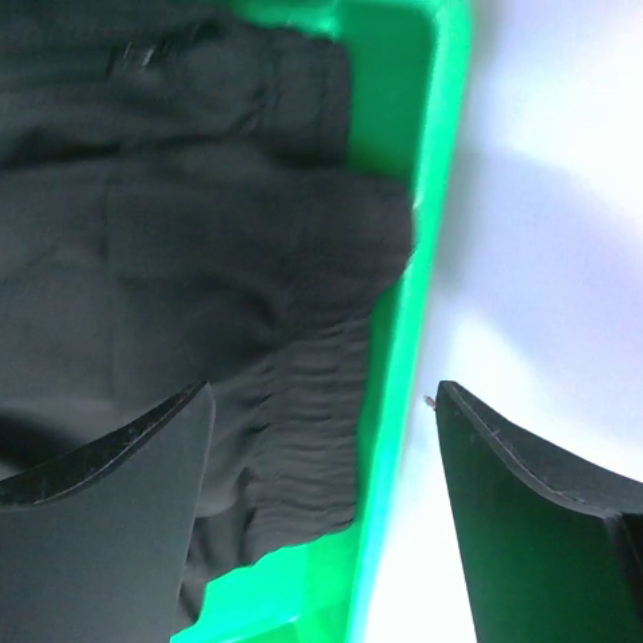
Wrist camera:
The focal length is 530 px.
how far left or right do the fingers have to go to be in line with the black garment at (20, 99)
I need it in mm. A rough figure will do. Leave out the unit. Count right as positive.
-75
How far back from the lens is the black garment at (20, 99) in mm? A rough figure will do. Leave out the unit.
131
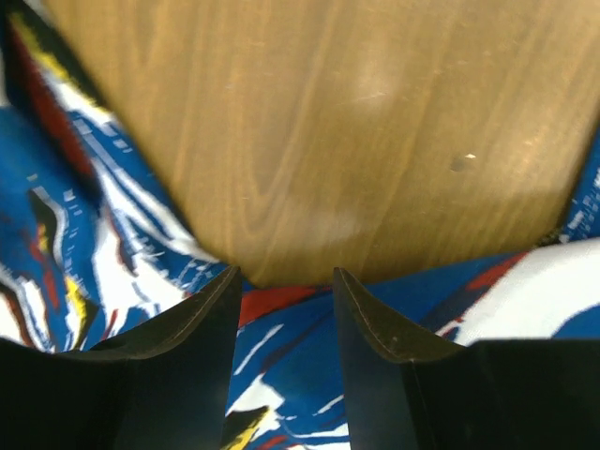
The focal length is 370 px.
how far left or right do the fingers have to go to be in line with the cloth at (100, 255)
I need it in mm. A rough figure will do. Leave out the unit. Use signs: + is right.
-111
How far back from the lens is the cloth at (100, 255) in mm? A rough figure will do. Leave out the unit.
213
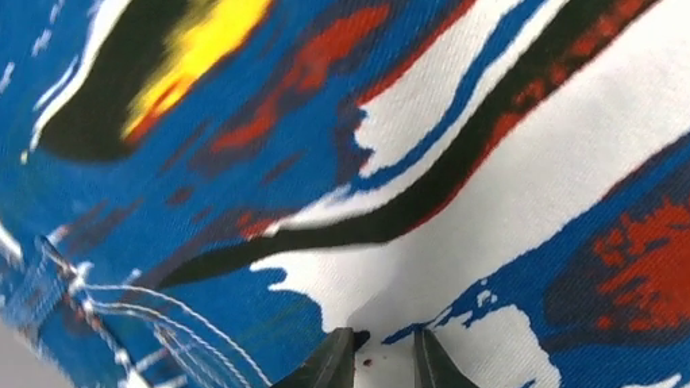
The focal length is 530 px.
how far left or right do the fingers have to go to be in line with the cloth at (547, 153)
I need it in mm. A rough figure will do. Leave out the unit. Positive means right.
36
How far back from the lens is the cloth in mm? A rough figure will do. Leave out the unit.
112
